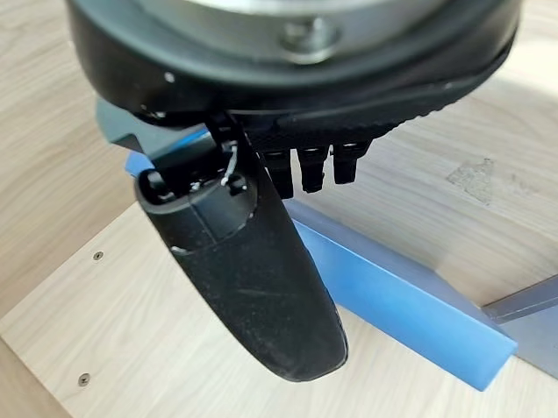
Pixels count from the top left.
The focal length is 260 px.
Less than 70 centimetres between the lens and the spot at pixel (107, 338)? yes
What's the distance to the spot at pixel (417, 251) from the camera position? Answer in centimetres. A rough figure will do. 29
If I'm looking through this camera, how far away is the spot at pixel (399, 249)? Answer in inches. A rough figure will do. 12
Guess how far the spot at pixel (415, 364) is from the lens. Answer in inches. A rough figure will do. 11
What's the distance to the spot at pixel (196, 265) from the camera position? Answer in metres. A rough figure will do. 0.06
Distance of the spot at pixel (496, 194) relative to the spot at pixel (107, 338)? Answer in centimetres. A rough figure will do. 43
